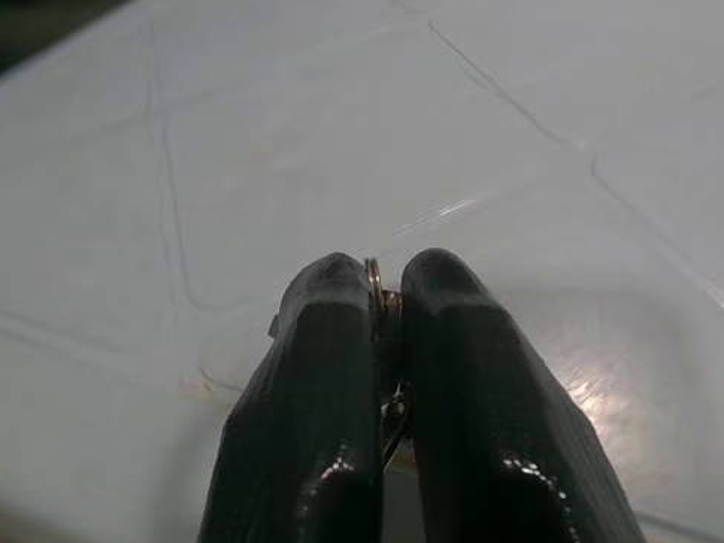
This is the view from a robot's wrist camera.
Of the surface at <678, 24> and the surface at <430, 278>, the one with the larger depth is the surface at <678, 24>.
Seen from the camera, the surface at <644, 188> lies at a depth of 15cm.
The depth of the surface at <714, 224> is 14cm.
The surface at <26, 220> lies at roughly 18cm from the camera.
The range offset of the surface at <132, 158> beyond the surface at <135, 288> is 5cm.
